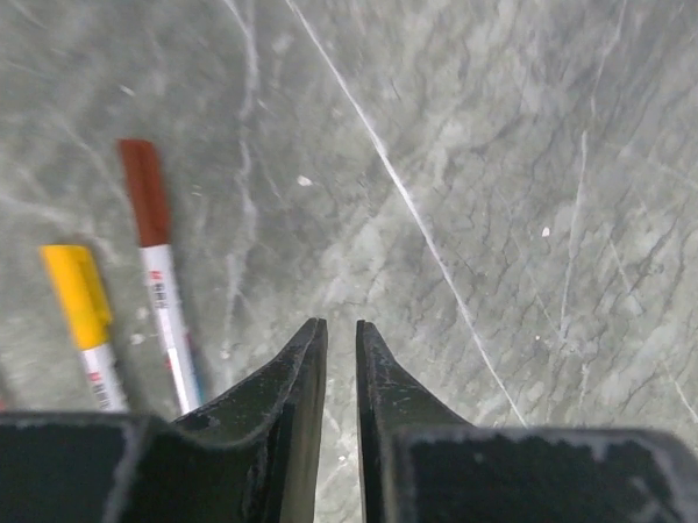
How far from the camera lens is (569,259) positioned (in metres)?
0.224

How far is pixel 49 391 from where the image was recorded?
0.204m

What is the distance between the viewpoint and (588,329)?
22.8cm

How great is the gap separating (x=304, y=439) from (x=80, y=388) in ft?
0.493

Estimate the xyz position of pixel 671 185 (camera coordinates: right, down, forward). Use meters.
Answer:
(0.148, -0.035, 0.225)

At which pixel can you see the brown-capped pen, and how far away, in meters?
(156, 262), 0.202 meters

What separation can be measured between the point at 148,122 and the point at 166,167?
1.8 centimetres

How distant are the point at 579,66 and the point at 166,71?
0.171 m

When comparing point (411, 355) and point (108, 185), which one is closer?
point (108, 185)

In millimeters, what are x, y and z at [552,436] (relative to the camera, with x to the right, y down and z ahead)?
(14, 12, 33)

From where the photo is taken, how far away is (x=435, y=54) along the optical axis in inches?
8.15

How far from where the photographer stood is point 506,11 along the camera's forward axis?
0.208 metres

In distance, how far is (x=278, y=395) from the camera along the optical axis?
8.7 cm

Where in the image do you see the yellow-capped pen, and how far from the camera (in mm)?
(83, 315), 193 mm

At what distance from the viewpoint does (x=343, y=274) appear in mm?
213

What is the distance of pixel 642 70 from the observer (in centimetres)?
21.8

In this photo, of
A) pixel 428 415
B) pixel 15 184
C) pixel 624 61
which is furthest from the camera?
pixel 624 61

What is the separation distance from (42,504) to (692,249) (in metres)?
0.270

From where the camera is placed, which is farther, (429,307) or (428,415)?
(429,307)
